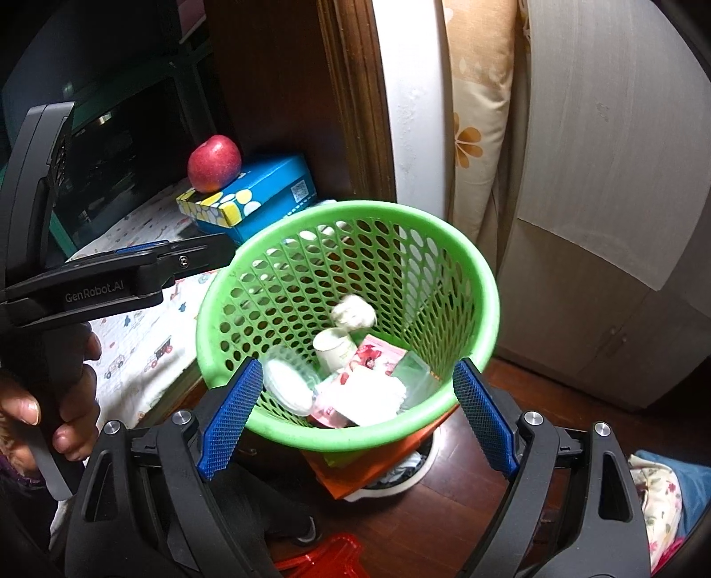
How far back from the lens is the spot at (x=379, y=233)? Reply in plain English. Estimated at 12.9 inches.
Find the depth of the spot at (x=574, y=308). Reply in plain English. Estimated at 18.9 inches.
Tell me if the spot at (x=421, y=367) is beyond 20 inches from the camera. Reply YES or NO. NO.
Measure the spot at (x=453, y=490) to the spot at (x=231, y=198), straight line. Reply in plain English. I'd say 32.7 inches.
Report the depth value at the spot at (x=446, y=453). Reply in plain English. Roughly 25.3 inches from the viewpoint.
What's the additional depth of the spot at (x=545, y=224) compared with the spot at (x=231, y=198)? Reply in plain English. Close to 4.1 inches.
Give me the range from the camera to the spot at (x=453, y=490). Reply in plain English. I'd say 22.1 inches.
